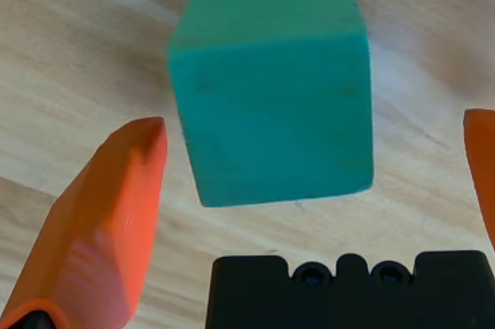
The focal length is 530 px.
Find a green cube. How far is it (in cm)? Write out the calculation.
Pixel: (273, 87)
Endpoints: (176, 101), (370, 80)
Apparent span = sqrt((370 - 176)**2 + (101 - 80)**2) = 195 px
Real span ~ 3.9 cm
Depth = focal length * real span / apparent span = 530 * 3.9 / 195 = 10.6 cm
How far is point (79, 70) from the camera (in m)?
0.149
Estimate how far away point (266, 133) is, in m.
0.111
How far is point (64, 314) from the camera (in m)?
0.084
